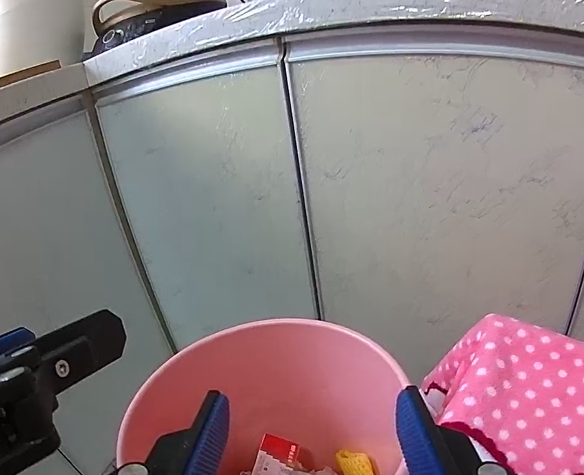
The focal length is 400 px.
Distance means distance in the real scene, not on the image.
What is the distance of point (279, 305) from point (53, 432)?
23.63 inches

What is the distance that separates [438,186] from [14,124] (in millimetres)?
616

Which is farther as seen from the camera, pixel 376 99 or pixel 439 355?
pixel 439 355

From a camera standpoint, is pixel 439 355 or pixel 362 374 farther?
pixel 439 355

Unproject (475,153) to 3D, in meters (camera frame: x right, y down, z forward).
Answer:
(0.211, -0.104, 0.425)

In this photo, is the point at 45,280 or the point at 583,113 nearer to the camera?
the point at 583,113

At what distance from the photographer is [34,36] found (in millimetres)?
606

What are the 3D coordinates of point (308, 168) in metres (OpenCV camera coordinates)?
(0.022, -0.093, 0.525)

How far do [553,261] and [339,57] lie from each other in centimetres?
36.8

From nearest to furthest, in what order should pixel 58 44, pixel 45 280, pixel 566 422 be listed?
pixel 566 422 < pixel 45 280 < pixel 58 44

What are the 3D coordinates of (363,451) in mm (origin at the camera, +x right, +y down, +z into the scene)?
(71, 213, 353)

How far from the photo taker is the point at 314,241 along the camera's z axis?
0.576 meters

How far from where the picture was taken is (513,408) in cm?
22.3

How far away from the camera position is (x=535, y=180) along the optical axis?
404 mm

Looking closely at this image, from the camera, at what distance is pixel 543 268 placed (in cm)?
44.2

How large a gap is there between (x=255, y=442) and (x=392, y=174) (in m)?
0.354

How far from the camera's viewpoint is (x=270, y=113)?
510mm

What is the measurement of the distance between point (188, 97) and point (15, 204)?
0.311m

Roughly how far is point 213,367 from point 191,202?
35.2 centimetres

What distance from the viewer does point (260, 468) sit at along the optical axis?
13.31 inches

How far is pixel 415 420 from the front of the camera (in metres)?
0.096

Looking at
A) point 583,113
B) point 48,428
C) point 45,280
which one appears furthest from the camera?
point 45,280

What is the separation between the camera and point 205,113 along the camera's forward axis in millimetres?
547
